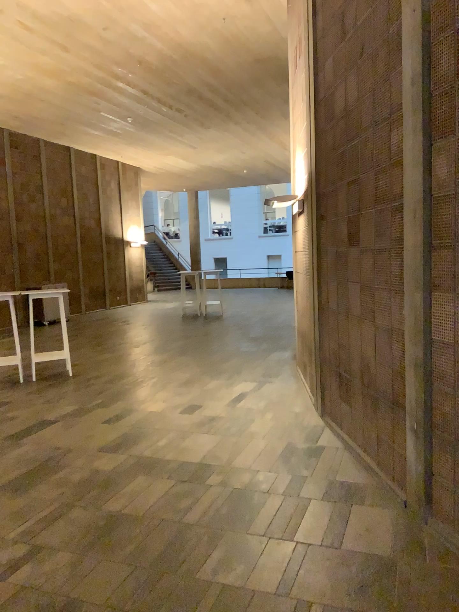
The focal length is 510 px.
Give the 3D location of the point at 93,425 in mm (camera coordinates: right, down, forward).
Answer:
(-1267, 1120, 4711)

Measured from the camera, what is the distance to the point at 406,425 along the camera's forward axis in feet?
9.63

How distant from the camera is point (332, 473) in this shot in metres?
3.57

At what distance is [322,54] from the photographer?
4.20 m

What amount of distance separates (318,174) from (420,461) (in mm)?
2595

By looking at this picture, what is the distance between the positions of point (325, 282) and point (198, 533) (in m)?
2.42

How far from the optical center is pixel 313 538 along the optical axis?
109 inches

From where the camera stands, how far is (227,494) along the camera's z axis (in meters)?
3.31

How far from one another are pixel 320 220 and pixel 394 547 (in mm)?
2740

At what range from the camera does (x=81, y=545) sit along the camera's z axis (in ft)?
9.13

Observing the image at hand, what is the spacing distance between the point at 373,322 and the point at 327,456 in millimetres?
1134

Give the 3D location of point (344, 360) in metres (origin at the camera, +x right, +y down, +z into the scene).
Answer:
(0.91, 0.45, 4.06)

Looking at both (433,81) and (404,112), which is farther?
(404,112)

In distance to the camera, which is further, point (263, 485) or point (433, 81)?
point (263, 485)

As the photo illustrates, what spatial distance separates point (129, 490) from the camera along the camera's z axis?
134 inches

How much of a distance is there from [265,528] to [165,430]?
1.80 metres

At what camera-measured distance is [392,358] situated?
3174mm

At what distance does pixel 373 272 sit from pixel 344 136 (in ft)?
3.70

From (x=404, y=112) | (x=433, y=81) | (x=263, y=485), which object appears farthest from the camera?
(x=263, y=485)

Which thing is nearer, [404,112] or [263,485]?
[404,112]

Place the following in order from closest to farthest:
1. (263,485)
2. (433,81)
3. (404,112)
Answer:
(433,81), (404,112), (263,485)

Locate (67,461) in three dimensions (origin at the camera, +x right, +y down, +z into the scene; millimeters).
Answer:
(-1258, 1209, 3924)

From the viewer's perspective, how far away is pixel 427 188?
104 inches
